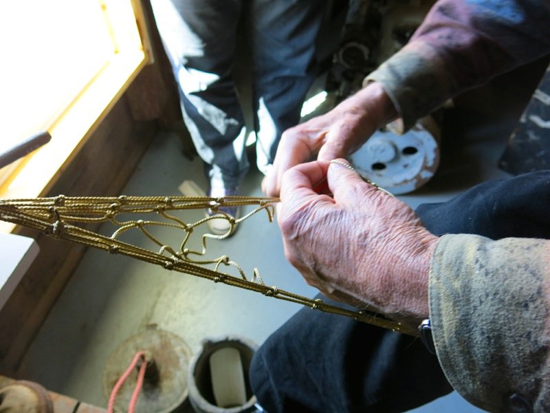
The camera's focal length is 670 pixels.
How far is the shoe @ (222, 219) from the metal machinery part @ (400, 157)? 0.53 m
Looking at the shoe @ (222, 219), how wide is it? 0.09 m
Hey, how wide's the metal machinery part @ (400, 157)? 0.24 m
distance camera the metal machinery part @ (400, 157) 1.87 m
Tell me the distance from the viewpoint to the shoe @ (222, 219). 1.76 m
